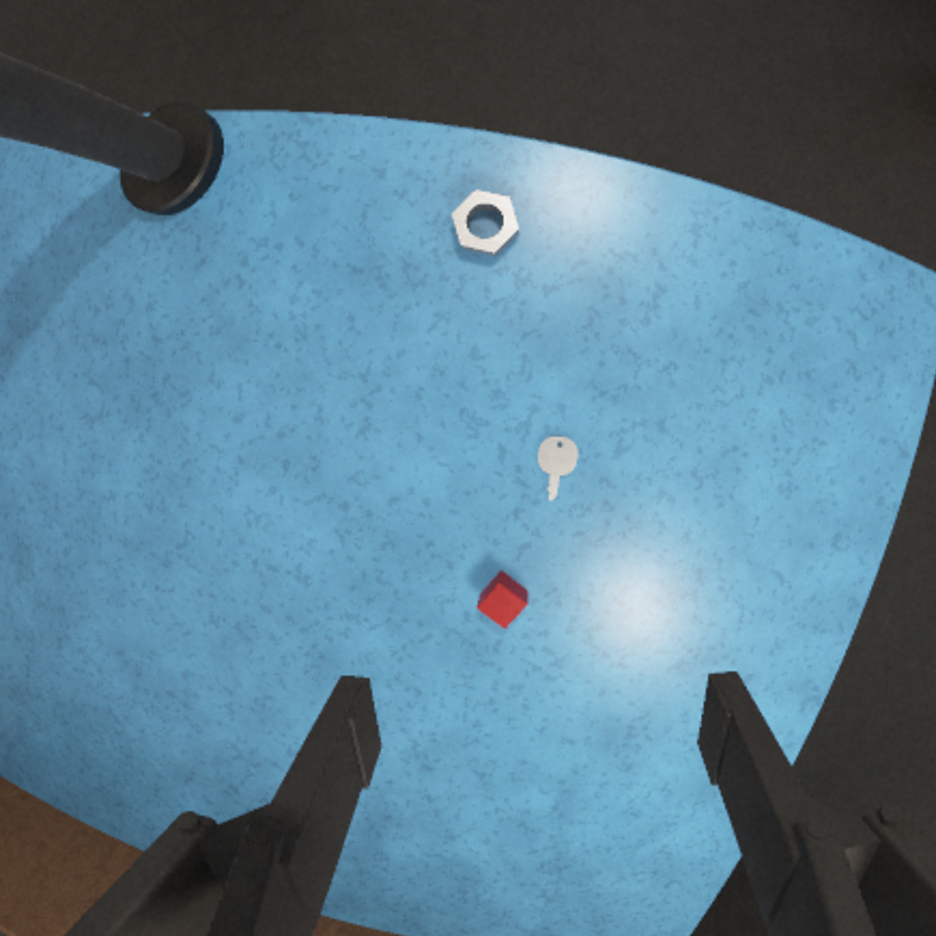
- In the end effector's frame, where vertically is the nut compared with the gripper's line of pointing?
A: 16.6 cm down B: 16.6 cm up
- B
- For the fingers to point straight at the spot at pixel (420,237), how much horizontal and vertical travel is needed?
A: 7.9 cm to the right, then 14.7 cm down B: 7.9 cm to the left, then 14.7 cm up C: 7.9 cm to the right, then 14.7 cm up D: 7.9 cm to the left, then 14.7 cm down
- B
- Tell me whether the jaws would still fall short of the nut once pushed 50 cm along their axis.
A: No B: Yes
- A
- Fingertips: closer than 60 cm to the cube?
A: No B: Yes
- B
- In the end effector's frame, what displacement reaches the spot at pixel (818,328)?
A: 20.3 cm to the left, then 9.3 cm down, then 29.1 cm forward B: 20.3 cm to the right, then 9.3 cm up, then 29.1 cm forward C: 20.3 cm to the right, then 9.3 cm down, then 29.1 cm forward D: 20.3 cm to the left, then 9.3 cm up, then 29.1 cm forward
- B
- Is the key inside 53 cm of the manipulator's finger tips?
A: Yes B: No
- A
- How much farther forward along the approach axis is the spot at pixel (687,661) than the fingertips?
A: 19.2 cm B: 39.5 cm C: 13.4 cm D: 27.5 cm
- D
